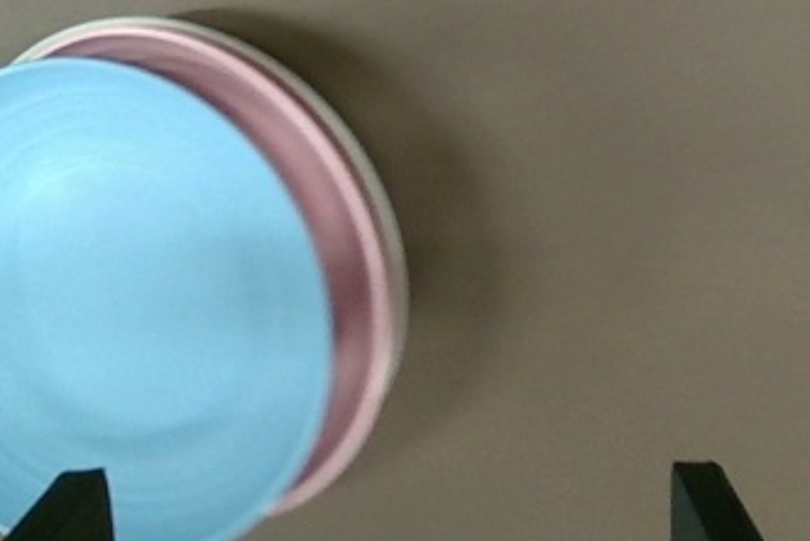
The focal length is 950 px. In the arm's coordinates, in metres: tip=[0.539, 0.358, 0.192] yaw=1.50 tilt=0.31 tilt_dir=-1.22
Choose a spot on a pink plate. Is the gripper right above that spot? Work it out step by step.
Pink plate: pixel (334, 182)
Where the gripper would land: (573, 174)
Offset right in the picture ≈ -0.066 m
Offset up in the picture ≈ 0.011 m
Picture right, in the arm's axes = (cos(yaw), sin(yaw)) = (cos(1.50), sin(1.50)) = (0.071, 0.997)
Picture up, in the arm's axes = (-sin(yaw), cos(yaw)) = (-0.997, 0.071)
Move = offset right × picture right + offset up × picture up = -0.066 × (0.071, 0.997) + 0.011 × (-0.997, 0.071) = (-0.016, -0.065) m
Goal = tip + move = (0.539, 0.358) + (-0.016, -0.065) = (0.523, 0.293) m
Distance to move = √((-0.016)² + (-0.065)²) = 0.067 m
Lined up (within 0.02 m)? 0.067 ≥ 0.02, so no
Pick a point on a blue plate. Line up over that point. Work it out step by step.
Blue plate: pixel (94, 282)
Where the gripper would land: (573, 174)
Offset right in the picture ≈ -0.159 m
Offset up in the picture ≈ -0.031 m
Picture right, in the arm's axes = (cos(yaw), sin(yaw)) = (cos(1.50), sin(1.50)) = (0.071, 0.997)
Picture up, in the arm's axes = (-sin(yaw), cos(yaw)) = (-0.997, 0.071)
Move = offset right × picture right + offset up × picture up = -0.159 × (0.071, 0.997) + (-0.031) × (-0.997, 0.071) = (0.020, -0.161) m
Goal = tip + move = (0.539, 0.358) + (0.020, -0.161) = (0.559, 0.197) m
Distance to move = √(0.020² + (-0.161)²) = 0.162 m
Lined up before the move (within 0.02 m)? 0.162 ≥ 0.02, so no
